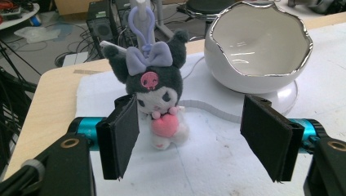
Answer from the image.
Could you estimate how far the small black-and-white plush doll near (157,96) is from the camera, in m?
0.180 m
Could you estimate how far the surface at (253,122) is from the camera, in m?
0.094 m
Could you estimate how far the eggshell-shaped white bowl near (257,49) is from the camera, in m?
0.290 m
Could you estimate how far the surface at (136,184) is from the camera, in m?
0.193 m
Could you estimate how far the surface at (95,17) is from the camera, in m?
1.287 m
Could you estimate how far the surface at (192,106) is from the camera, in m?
0.266 m
